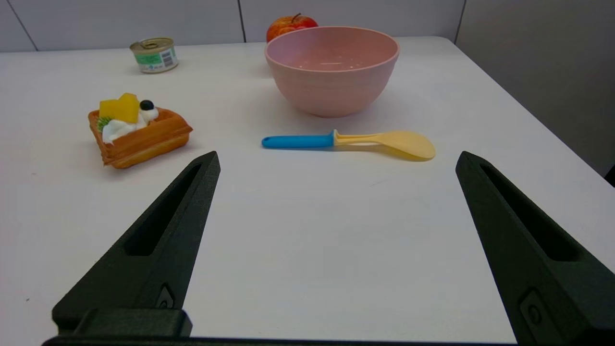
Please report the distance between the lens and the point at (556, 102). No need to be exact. ~68 cm
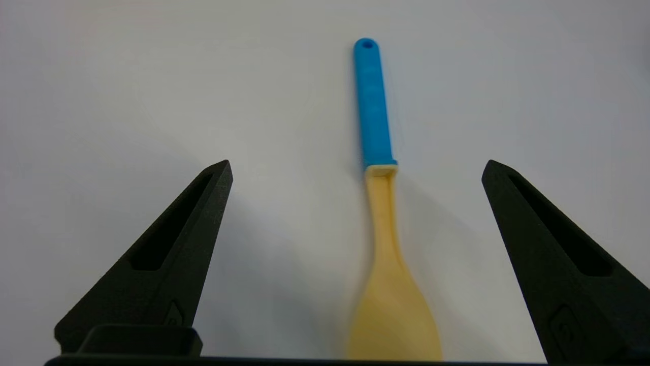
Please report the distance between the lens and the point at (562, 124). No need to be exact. ~24 cm
